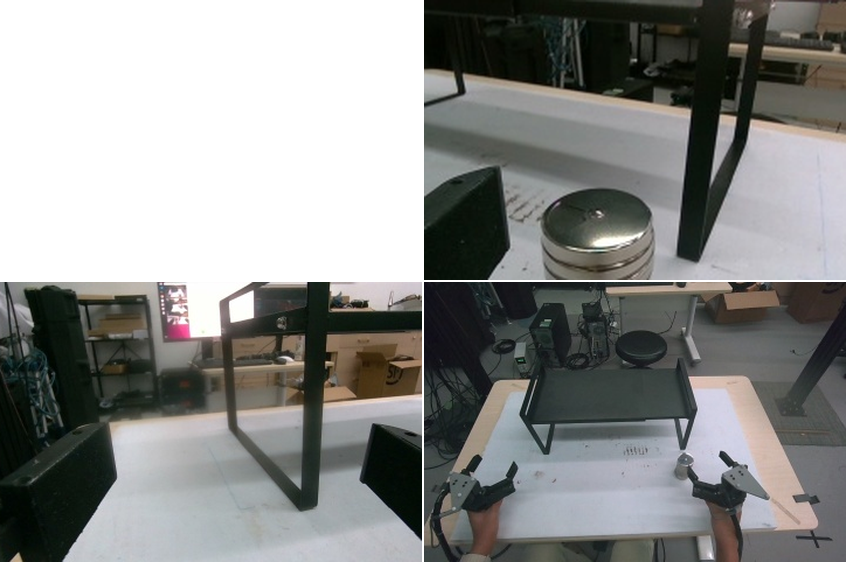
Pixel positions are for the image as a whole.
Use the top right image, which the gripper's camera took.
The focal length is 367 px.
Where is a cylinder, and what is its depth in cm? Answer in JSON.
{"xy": [598, 273], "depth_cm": 12.0}
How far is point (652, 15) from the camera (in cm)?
18.5
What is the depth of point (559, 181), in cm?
31.5
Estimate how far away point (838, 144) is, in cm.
41.6
